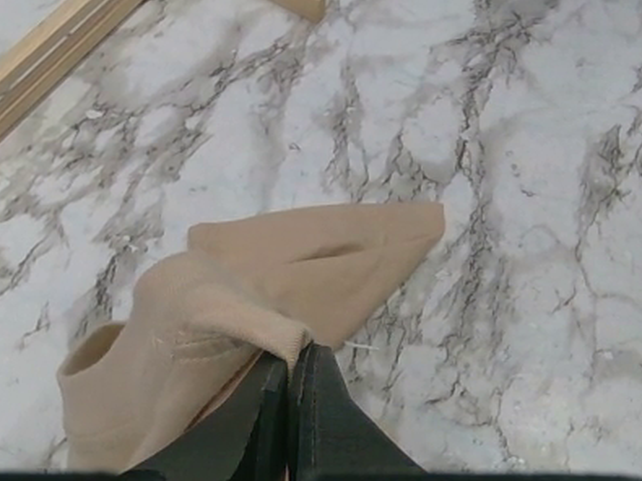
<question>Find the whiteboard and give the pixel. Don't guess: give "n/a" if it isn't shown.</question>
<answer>n/a</answer>
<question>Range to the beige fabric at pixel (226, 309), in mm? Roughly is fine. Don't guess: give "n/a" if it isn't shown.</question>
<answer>144 millimetres.</answer>
